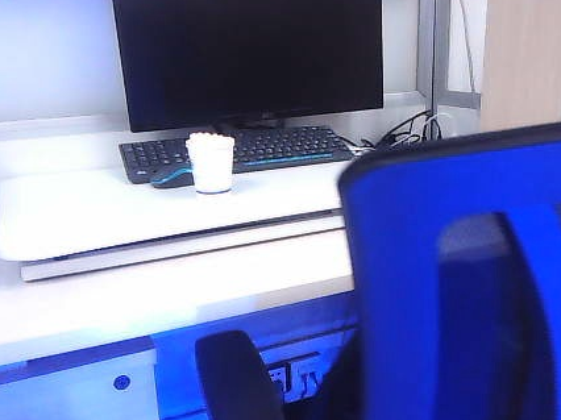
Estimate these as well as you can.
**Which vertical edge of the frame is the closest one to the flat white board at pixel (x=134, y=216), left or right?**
Left.

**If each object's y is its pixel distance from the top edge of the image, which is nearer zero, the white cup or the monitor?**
The monitor.

